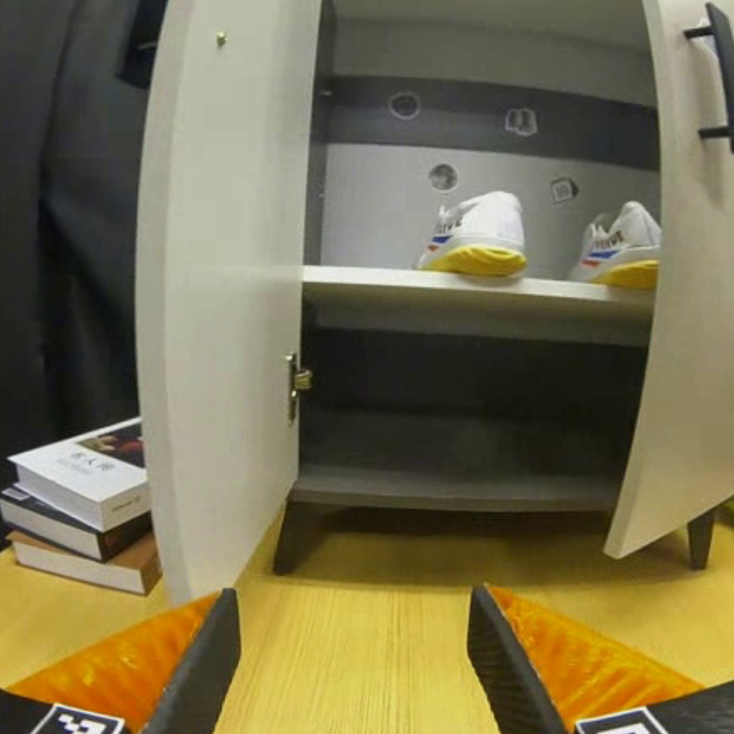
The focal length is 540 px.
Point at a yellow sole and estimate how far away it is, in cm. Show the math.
Location: (479, 261)
Endpoints: (439, 257), (527, 263)
Size in the image = √((527 - 439)² + (263 - 257)²) = 88 px
Physical size ≈ 7.2 cm
Distance = focal length × physical size / size in the image = 540 × 7.2 / 88 = 44.2 cm
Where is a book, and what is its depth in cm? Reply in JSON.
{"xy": [83, 471], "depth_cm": 49.9}
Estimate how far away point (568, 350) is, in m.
0.728
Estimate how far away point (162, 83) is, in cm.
18.0
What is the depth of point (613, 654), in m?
0.100
